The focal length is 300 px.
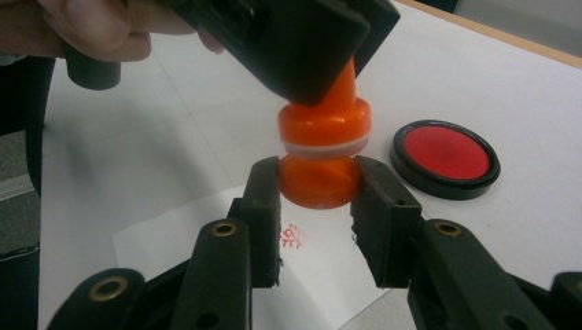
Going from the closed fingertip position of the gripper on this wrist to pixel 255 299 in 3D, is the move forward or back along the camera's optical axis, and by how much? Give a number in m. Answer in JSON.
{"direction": "forward", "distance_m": 0.029}

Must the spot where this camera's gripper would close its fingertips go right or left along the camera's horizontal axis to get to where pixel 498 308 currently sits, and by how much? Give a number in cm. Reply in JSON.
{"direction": "right", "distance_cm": 2.4}

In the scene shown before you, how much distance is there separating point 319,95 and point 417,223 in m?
0.038

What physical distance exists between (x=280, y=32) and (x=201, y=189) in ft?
0.481

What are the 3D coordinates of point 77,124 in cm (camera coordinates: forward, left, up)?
(23.4, 16.8, 3.2)

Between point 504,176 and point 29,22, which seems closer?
point 29,22

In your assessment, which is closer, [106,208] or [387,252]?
[387,252]

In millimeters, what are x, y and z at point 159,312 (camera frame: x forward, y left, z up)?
(60, 27, -30)

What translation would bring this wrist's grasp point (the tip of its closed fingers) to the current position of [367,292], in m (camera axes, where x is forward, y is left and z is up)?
(0.032, -0.028, -0.055)

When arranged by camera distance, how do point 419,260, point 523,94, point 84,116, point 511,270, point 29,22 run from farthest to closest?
point 523,94
point 84,116
point 511,270
point 29,22
point 419,260

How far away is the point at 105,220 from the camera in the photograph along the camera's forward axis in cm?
17.1

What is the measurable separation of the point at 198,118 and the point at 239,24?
0.192 m

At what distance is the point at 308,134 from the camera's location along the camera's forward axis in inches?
2.73

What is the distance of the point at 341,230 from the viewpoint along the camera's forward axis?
0.557 feet

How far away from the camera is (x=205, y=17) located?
67mm

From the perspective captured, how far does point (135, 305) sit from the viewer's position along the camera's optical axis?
5.2 cm

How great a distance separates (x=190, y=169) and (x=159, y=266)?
0.227 ft

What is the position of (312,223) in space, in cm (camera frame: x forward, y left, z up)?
(17.3, -1.3, -3.4)

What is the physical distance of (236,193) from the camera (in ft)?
0.616

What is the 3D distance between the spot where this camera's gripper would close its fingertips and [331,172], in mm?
33

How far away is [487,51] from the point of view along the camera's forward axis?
348 mm

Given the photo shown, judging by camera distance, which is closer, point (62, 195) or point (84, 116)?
point (62, 195)

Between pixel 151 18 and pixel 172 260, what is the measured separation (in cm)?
11.5

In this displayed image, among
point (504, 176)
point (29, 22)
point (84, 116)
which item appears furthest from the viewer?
point (84, 116)

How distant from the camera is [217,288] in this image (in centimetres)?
5.1

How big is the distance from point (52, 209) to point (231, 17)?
0.181 metres

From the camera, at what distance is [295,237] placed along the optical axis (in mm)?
166
